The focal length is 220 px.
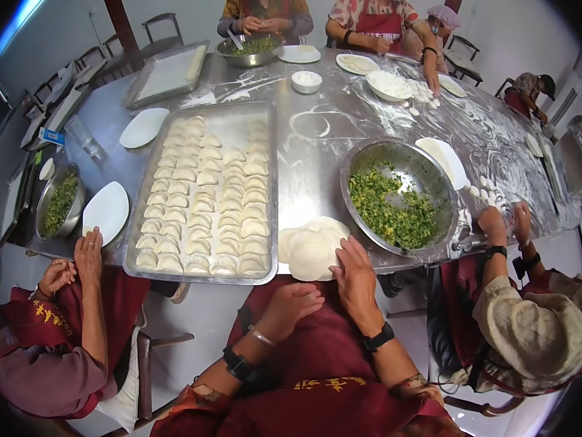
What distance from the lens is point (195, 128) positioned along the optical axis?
56.3cm

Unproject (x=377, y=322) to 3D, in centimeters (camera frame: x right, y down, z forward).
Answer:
(15.1, 18.1, 33.7)

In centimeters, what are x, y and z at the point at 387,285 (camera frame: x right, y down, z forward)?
(46.8, 32.1, 97.3)

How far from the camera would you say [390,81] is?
24.99 inches

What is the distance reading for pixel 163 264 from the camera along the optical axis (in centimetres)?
40.6

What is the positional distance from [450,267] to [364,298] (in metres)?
0.381

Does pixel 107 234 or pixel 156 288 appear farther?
pixel 156 288

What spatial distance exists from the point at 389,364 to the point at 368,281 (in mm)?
161

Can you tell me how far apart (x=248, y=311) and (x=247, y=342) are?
18.3 centimetres

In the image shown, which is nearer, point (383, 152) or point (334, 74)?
point (383, 152)

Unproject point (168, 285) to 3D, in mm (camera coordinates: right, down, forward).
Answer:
(-576, 320, 911)

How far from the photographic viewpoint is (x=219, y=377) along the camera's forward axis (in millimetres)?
268

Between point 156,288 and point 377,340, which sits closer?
point 377,340

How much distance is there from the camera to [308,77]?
25.12 inches

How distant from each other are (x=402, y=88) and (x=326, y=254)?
2.151ft

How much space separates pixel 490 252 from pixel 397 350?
0.300 m

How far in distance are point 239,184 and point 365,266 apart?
313 mm

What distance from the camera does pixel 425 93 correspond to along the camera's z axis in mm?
706

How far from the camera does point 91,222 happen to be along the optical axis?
43.9cm

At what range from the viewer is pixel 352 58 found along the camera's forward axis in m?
0.748

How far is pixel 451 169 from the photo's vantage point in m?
0.538

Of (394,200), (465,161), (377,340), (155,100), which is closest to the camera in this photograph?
(377,340)

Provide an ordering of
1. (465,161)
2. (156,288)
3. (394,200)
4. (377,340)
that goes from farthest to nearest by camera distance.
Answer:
(156,288), (465,161), (394,200), (377,340)
